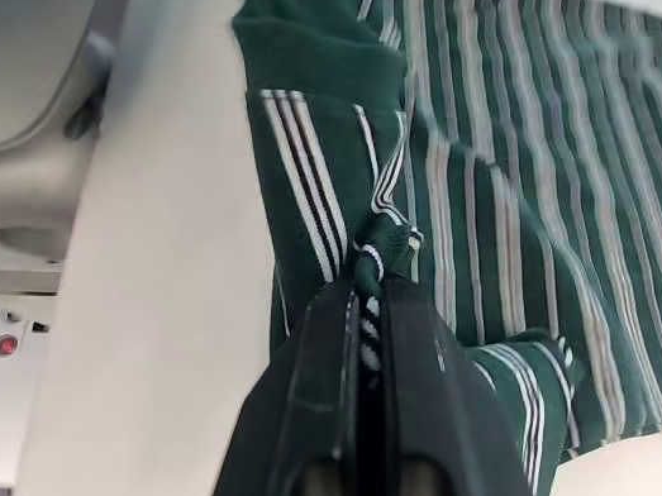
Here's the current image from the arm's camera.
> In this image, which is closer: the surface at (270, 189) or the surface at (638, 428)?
The surface at (270, 189).
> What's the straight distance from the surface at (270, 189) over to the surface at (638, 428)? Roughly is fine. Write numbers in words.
Eight inches.
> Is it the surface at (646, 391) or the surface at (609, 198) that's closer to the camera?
The surface at (646, 391).
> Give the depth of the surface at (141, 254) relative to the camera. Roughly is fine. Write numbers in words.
Seven inches.
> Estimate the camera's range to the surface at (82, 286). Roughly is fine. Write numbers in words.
Seven inches.
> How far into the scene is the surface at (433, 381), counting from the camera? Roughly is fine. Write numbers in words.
Two inches.
